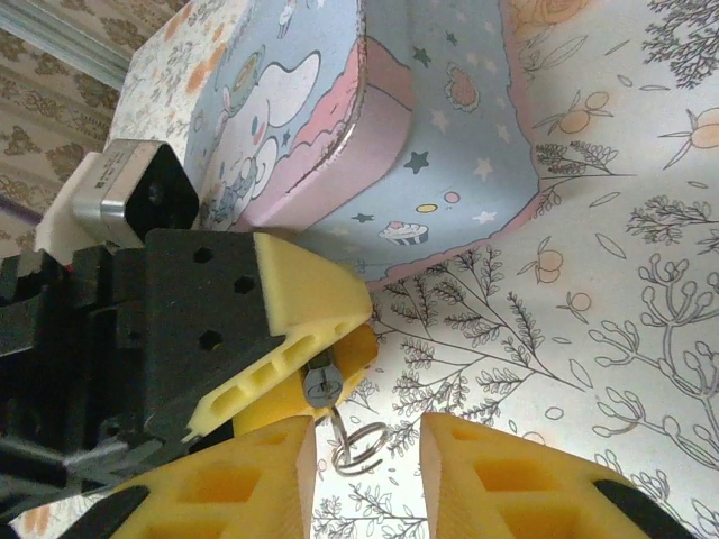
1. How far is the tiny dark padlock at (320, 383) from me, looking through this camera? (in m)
The estimated depth of the tiny dark padlock at (320, 383) from the camera is 0.139 meters.
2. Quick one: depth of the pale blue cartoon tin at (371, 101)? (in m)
Seen from the camera, the pale blue cartoon tin at (371, 101) lies at a depth of 0.102 meters.
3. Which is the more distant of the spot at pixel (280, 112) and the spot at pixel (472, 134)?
Between the spot at pixel (280, 112) and the spot at pixel (472, 134), the object deeper in the scene is the spot at pixel (280, 112).
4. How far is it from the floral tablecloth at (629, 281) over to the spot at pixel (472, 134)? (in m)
The segment joining the floral tablecloth at (629, 281) and the spot at pixel (472, 134) has a length of 0.082 meters.
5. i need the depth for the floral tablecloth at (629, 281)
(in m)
The floral tablecloth at (629, 281) is at a depth of 0.152 meters.
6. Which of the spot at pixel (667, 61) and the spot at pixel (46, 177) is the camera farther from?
Of the two, the spot at pixel (667, 61) and the spot at pixel (46, 177), the farther is the spot at pixel (46, 177).
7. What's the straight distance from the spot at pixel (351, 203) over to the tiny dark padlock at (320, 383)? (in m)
The actual distance between the spot at pixel (351, 203) and the tiny dark padlock at (320, 383) is close to 0.057 meters.
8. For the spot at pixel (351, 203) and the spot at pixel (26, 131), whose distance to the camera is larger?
Looking at the spot at pixel (351, 203) and the spot at pixel (26, 131), the one further back is the spot at pixel (26, 131).
